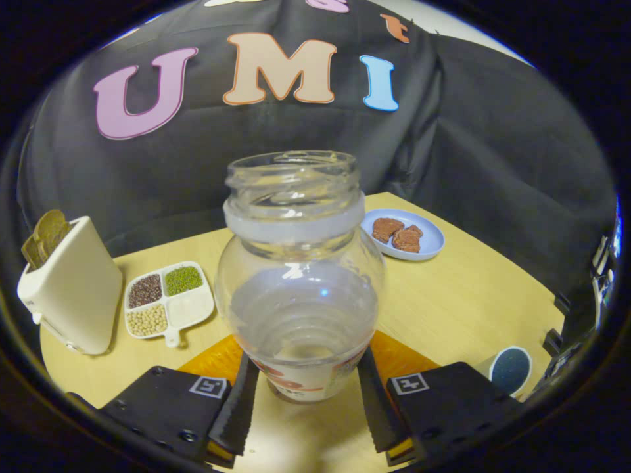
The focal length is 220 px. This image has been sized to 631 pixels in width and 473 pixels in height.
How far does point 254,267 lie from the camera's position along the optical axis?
0.07 meters

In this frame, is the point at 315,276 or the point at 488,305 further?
the point at 488,305

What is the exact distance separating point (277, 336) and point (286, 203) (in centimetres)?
5.6

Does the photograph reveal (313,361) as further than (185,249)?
No

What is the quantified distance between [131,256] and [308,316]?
49.4 centimetres

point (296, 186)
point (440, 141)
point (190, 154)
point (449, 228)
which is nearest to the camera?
point (296, 186)

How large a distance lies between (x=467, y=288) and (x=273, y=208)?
0.42m

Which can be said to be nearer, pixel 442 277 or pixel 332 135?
pixel 442 277

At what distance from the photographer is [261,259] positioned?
0.07 metres

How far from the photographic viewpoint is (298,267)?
0.07m

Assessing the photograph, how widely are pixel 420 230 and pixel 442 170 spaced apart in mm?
625

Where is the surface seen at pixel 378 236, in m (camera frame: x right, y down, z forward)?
(0.133, 0.000, 0.439)

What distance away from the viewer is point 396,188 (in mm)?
856

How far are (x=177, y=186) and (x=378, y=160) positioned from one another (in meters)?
0.69

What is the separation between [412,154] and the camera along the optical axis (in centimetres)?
81.2

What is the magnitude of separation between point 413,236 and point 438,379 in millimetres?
428

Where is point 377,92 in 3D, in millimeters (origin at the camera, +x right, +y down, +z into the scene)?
(226, -595, 581)

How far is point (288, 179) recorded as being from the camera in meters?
0.06

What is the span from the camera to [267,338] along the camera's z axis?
0.240 feet

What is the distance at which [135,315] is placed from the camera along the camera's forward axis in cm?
21.5

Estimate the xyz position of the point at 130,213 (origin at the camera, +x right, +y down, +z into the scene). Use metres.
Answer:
(-0.505, -0.081, 0.424)

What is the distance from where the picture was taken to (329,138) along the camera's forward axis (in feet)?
2.02

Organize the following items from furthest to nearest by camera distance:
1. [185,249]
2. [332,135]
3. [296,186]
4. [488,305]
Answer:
[332,135], [185,249], [488,305], [296,186]
